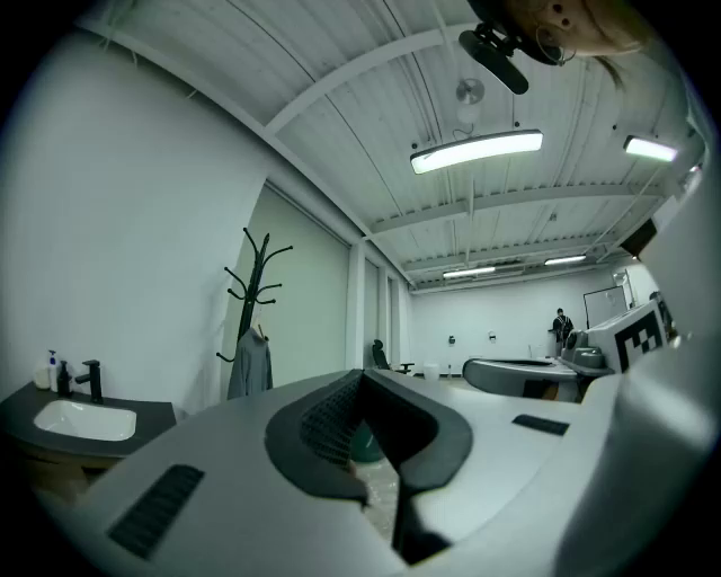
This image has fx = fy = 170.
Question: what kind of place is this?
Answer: a white-walled indoor workspace

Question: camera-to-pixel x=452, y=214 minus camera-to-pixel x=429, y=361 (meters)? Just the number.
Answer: -2.35

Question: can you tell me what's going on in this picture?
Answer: it's a fisheye view of a white room with bright ceiling lights, a sink on the left, some clothing hanging up, and a pale table-like surface with a dark padded cutout in front.

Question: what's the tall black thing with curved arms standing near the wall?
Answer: a coat rack

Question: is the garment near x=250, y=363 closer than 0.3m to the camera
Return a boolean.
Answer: false

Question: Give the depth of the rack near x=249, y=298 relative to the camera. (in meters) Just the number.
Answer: 0.80

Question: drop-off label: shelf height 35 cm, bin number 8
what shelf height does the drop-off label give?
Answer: the label gives a shelf height of 35 cm.

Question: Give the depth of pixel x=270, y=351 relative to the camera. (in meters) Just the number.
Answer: 1.30

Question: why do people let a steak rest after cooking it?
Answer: so it keeps its juices

